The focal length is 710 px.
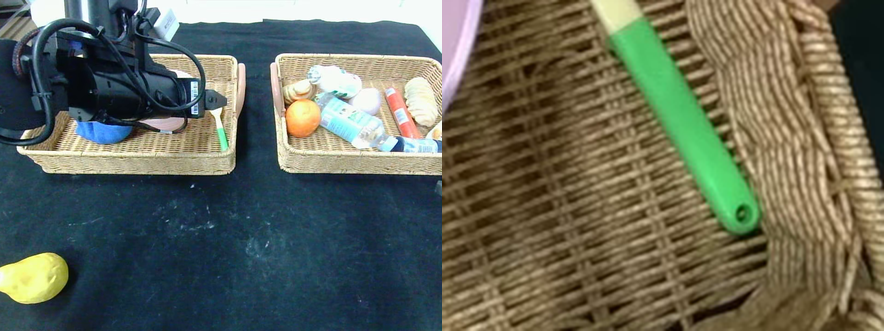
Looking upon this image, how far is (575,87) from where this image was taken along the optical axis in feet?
0.748

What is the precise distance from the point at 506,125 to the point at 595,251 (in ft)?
0.161

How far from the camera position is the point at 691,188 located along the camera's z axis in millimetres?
236

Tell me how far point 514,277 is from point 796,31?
0.367ft

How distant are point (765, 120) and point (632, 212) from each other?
0.053 meters

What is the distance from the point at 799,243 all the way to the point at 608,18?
0.091m

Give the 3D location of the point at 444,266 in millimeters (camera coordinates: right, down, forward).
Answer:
(-66, 30, 213)

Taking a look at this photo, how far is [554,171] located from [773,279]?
0.254 feet

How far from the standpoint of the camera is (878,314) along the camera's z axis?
0.608 ft

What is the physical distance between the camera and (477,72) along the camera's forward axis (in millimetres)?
220

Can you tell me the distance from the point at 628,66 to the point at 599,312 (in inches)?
3.08

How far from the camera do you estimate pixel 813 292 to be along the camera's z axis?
202mm

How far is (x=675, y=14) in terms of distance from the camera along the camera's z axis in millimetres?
234

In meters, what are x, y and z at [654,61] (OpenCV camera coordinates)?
(-0.003, -0.033, 0.225)

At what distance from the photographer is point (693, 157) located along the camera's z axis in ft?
0.754

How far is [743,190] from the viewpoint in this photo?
0.231 metres

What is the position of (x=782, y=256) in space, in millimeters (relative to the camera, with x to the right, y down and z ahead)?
(37, 27, 226)

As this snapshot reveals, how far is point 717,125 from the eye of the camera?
0.778ft
